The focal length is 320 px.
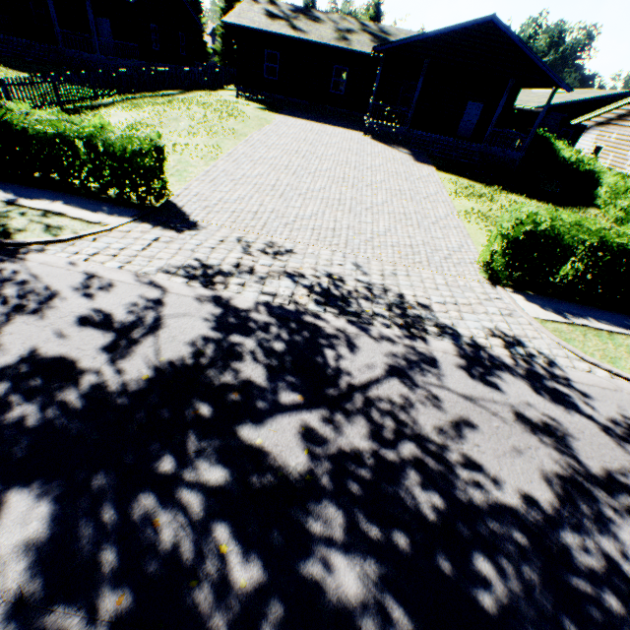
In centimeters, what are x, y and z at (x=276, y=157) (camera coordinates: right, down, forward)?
(-176, -709, 1423)

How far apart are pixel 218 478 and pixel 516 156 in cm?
2476

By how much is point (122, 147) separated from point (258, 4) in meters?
24.5

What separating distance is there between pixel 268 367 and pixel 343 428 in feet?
4.93

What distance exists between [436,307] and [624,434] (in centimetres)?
380

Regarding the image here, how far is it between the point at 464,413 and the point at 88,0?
30.2 metres

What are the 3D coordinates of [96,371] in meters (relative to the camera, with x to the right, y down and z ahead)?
(-3.05, 0.79, 4.41)

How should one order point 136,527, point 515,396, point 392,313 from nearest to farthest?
point 136,527 < point 515,396 < point 392,313

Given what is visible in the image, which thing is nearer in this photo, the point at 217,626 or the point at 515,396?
the point at 217,626

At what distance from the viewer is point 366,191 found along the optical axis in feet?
42.5

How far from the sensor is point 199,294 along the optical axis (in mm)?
6199

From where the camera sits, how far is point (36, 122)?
26.8ft

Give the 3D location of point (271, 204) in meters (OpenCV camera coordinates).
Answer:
(-1.47, -3.71, 10.55)

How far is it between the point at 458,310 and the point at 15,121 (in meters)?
11.9

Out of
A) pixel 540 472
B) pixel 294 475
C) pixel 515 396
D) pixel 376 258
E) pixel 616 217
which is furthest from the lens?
pixel 616 217

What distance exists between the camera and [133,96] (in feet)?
61.1

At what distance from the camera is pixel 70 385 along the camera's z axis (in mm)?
4172

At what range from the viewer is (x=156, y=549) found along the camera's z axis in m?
2.98

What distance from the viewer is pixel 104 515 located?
3.12m

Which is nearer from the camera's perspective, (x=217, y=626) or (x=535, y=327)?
(x=217, y=626)

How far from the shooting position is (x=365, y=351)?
225 inches

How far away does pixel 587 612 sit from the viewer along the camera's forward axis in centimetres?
318

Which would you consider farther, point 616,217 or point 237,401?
point 616,217
